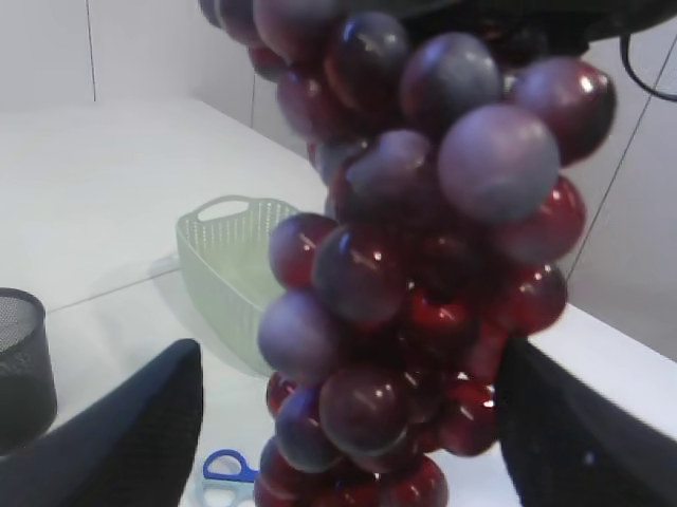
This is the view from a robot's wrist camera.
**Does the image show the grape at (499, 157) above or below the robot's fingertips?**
above

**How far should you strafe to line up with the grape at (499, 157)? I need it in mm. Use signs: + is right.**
+27

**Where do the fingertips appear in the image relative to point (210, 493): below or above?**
above

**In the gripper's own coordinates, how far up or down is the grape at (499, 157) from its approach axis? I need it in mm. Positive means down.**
-55

